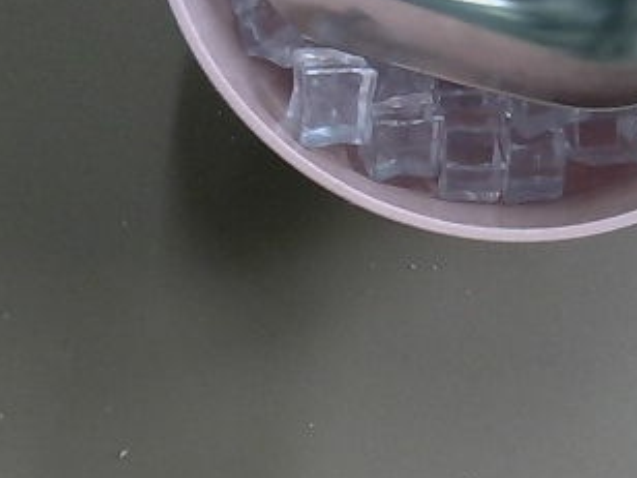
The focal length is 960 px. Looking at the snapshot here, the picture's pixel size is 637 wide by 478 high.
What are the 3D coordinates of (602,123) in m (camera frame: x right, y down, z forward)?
(0.088, -0.036, 0.292)

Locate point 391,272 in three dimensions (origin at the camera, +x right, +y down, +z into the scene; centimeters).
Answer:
(2.7, 1.2, 35.3)

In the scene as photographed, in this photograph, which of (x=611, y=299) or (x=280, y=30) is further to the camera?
(x=611, y=299)

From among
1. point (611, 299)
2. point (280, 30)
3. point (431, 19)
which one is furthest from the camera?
point (611, 299)

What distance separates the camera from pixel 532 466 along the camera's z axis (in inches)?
13.52

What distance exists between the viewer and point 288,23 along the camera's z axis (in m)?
0.289

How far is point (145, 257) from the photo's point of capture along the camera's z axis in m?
0.360

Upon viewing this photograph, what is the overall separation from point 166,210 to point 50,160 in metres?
0.046

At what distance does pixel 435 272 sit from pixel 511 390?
52 mm

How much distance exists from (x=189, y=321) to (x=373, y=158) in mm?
105

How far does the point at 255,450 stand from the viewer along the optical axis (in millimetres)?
351

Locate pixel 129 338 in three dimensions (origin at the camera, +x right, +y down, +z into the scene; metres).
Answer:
(-0.068, 0.036, 0.358)

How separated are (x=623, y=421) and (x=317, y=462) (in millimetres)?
114

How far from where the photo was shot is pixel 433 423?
34.7 cm

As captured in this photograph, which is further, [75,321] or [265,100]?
[75,321]

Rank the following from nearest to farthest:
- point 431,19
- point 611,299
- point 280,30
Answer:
point 431,19
point 280,30
point 611,299

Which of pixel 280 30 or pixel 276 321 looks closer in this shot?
pixel 280 30

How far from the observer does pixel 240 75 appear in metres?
0.276

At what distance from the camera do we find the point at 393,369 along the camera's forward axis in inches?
13.78

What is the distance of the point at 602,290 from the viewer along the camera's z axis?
34.6 cm

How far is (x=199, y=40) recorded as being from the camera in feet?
0.863

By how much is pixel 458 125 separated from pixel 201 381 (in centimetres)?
13.5

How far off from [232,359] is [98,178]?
82 millimetres
